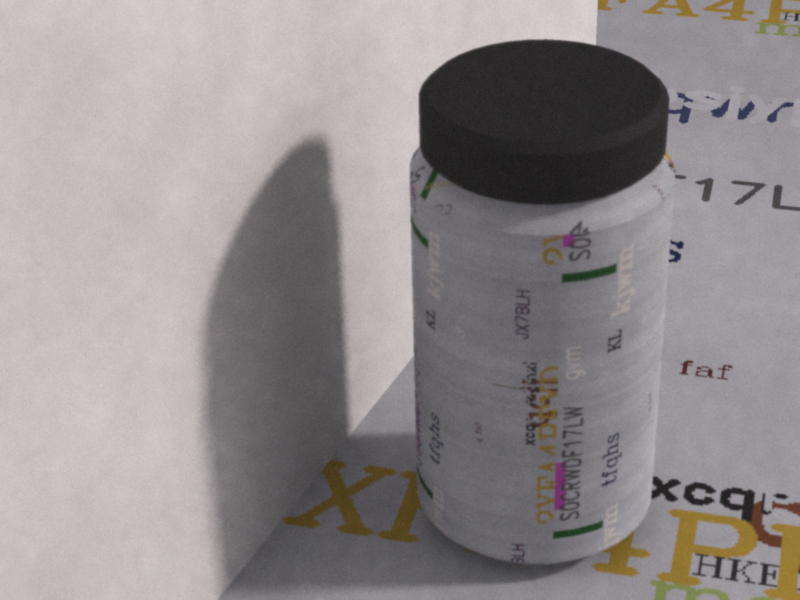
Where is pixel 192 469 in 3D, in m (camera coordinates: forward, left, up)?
(0.384, 0.047, -0.039)

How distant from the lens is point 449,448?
402mm

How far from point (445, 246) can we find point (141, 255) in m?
0.07

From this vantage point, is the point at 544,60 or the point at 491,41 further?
the point at 491,41

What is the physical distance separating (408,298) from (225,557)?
0.11 m

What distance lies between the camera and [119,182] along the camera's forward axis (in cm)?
33.0

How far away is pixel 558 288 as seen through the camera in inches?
14.42

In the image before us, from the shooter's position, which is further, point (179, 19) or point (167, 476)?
point (167, 476)

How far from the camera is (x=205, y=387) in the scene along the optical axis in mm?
381

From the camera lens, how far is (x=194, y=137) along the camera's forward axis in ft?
1.16

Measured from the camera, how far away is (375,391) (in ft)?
1.55

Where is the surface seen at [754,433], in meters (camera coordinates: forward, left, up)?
(0.460, -0.097, -0.036)

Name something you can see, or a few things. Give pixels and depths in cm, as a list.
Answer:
- jar (539,296): 36.7 cm

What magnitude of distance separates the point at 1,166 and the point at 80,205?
0.03 metres

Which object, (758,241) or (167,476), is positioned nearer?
(167,476)

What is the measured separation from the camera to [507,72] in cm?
38.0

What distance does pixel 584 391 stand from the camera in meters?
0.38

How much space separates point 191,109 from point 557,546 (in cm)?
14.1
